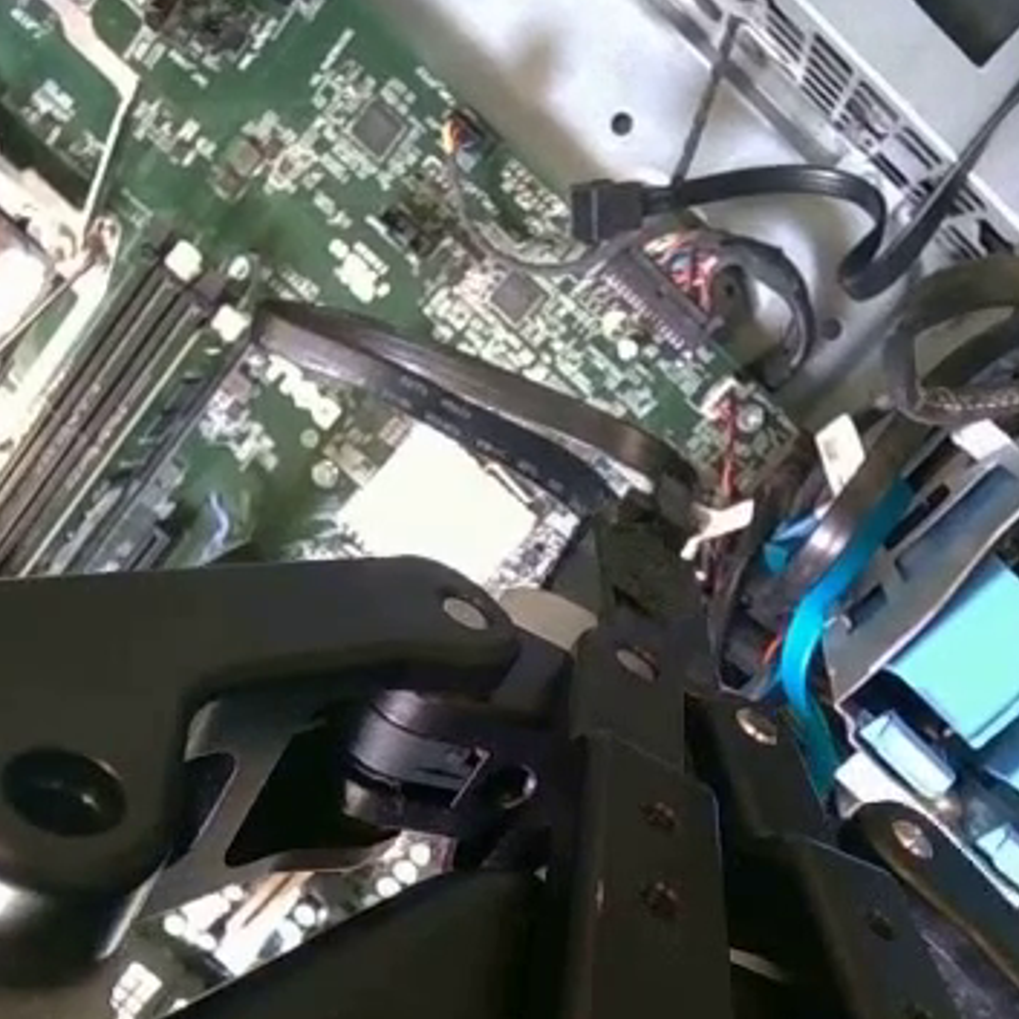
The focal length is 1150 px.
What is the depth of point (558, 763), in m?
0.10
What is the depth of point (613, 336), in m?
0.32
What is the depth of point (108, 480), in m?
0.34
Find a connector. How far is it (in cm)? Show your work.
Pixel: (607, 206)
Edge pixels: (573, 212), (648, 212)
Size in the image = 648 - 573 = 75 px
Real size ~ 1.9 cm
Depth = focal length * real size / size in the image = 1150 * 1.9 / 75 = 29.1 cm
